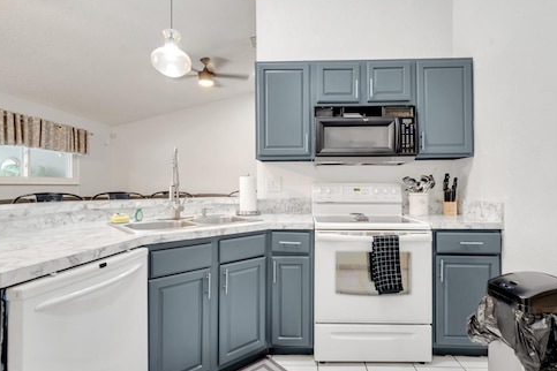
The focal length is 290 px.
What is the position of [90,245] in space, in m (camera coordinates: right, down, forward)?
(-0.75, 0.24, 1.26)

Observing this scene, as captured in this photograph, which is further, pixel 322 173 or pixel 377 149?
pixel 322 173

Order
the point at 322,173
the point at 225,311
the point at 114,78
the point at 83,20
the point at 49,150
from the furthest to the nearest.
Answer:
1. the point at 49,150
2. the point at 114,78
3. the point at 83,20
4. the point at 322,173
5. the point at 225,311

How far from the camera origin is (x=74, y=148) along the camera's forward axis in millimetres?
5717

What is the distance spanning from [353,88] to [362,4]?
86 centimetres

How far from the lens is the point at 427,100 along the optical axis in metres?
2.15

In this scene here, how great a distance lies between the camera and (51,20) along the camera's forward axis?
310 cm

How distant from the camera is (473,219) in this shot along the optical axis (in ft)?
6.46

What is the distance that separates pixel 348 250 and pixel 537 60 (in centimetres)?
148

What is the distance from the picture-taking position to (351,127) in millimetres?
2149

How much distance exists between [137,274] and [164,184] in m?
5.65

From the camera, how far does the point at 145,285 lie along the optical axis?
145 centimetres

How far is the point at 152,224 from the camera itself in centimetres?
199

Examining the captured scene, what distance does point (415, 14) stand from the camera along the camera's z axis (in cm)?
241

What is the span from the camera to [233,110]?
6.47 m

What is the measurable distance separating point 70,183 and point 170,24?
4.06 metres

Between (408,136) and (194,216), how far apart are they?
1.73 meters

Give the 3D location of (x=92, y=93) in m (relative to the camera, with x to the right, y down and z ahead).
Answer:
(-2.94, -1.47, 4.97)

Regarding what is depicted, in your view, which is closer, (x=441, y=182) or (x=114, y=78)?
(x=441, y=182)

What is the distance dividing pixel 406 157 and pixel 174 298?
180 cm

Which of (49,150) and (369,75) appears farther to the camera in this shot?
(49,150)

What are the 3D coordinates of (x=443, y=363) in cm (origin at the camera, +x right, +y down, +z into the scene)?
(105, 112, 178)

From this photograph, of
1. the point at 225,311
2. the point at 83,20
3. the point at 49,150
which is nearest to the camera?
the point at 225,311
